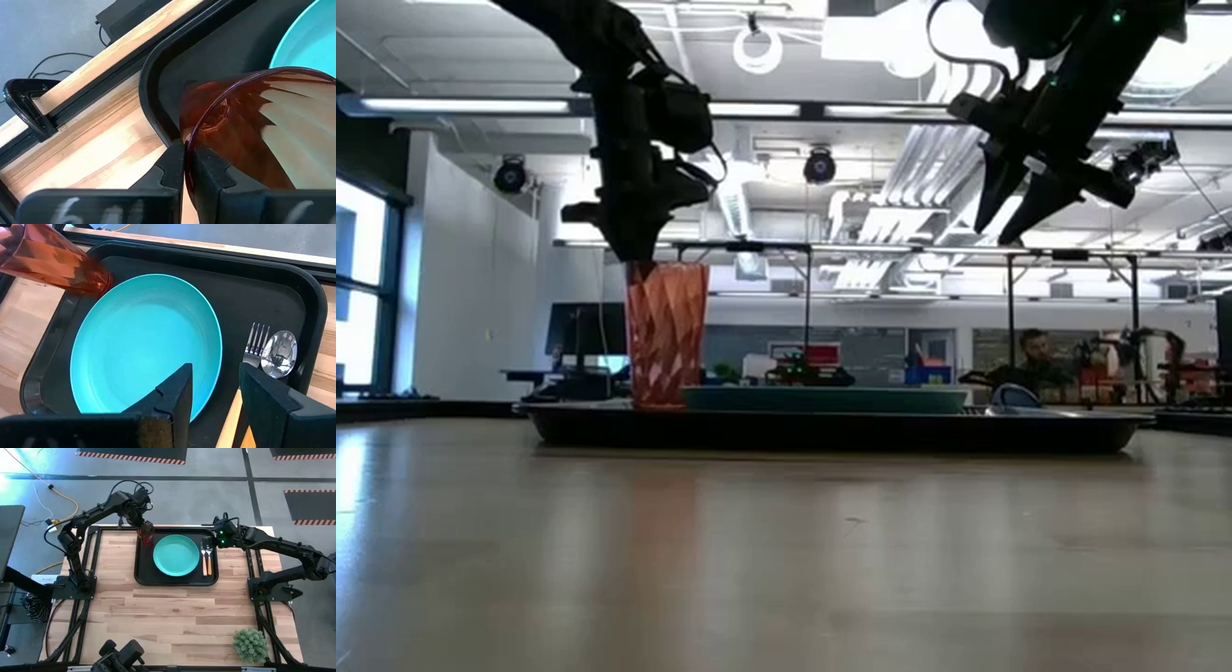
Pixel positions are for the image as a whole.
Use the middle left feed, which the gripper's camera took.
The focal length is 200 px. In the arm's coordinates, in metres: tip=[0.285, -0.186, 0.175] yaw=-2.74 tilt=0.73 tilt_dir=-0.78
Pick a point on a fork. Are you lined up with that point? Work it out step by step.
Fork: pixel (252, 345)
Spot straight below the gripper: (250, 389)
Gap right in the picture ≈ 0.010 m
Gap up in the picture ≈ 0.059 m
Picture right, in the arm's axes = (cos(yaw), sin(yaw)) = (cos(-2.74), sin(-2.74)) = (-0.920, -0.391)
Picture up, in the arm's axes = (-sin(yaw), cos(yaw)) = (0.391, -0.920)
Move = gap right × picture right + gap up × picture up = 0.010 × (-0.920, -0.391) + 0.059 × (0.391, -0.920) = (0.014, -0.058) m
New position = tip + move = (0.285, -0.186) + (0.014, -0.058) = (0.299, -0.244) m
Length of the move = √(0.014² + (-0.058)²) = 0.060 m
Lined up (within 0.02 m)? 0.060 ≥ 0.02, so no
